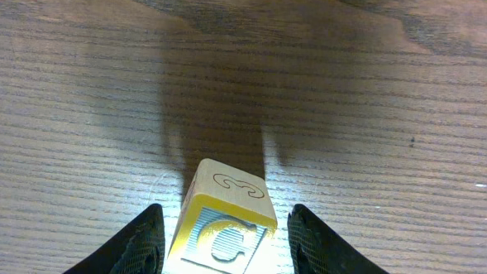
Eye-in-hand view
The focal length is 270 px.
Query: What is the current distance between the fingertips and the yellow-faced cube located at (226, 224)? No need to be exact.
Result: about 1 cm
